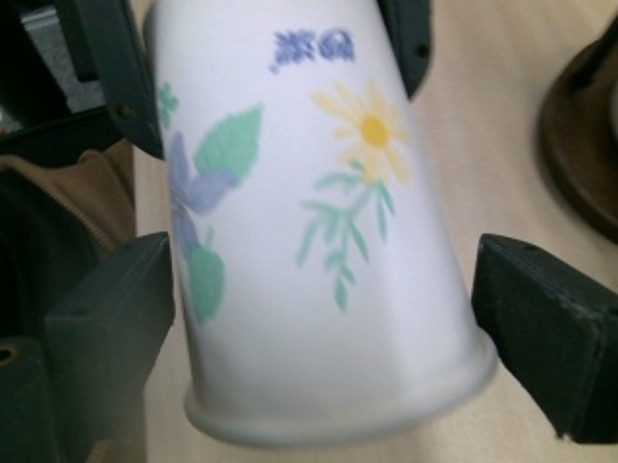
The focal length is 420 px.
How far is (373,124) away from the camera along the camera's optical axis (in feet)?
0.215

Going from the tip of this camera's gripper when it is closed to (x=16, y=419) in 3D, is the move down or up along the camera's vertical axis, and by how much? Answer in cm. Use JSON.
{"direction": "down", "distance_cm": 1.9}

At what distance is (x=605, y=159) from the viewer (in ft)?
0.562

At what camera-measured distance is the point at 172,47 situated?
6.9cm

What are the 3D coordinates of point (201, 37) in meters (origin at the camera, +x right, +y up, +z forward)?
(-0.017, 0.031, 0.066)

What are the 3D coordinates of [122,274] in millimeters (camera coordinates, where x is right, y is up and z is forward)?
(-38, -9, 83)

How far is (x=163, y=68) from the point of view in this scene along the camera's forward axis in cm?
7.0

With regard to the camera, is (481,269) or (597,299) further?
(481,269)

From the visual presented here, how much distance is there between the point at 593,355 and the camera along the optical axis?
0.065m

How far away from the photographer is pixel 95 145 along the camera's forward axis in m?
0.369

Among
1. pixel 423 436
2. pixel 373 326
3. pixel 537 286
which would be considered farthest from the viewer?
pixel 423 436

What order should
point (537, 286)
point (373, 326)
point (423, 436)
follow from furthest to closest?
point (423, 436), point (537, 286), point (373, 326)

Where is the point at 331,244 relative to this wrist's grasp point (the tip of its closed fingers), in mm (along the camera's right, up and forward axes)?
(1, 5, -56)

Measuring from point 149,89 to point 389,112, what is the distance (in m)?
0.042

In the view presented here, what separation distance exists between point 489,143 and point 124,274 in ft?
0.539

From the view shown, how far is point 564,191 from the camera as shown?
176 millimetres

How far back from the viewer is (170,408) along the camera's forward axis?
0.523 feet

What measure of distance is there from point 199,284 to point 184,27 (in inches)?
1.66

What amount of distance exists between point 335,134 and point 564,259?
5.83 inches

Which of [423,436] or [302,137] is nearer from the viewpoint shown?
[302,137]

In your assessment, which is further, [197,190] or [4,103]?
[4,103]

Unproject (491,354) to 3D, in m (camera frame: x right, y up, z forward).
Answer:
(0.032, -0.021, 0.075)

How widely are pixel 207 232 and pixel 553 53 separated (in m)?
0.208

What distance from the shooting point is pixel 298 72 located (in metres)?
0.063

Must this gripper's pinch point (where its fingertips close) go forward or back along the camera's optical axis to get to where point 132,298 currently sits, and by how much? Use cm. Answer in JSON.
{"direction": "back", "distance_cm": 3.3}

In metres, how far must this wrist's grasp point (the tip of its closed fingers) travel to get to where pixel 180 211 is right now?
0.052

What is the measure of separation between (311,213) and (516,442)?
14.1cm
